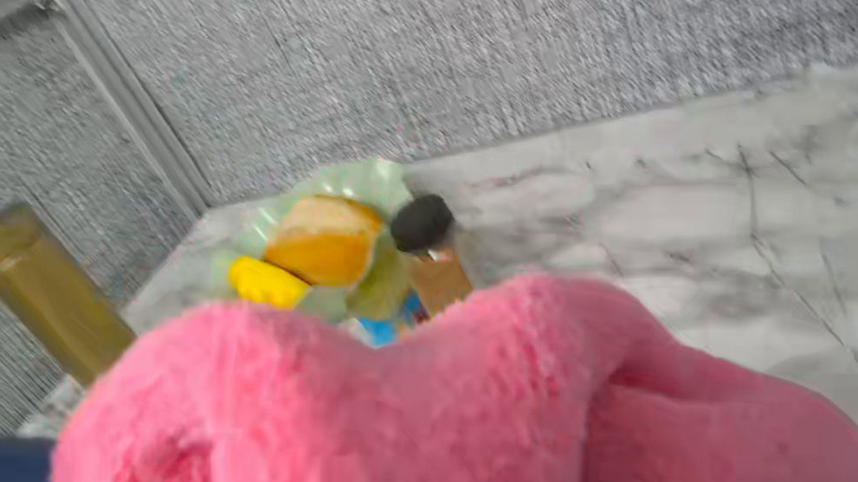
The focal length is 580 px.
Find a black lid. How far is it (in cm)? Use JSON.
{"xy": [424, 219], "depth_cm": 38.1}
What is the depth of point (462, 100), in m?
0.66
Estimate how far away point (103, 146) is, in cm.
83.4
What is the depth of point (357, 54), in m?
0.69
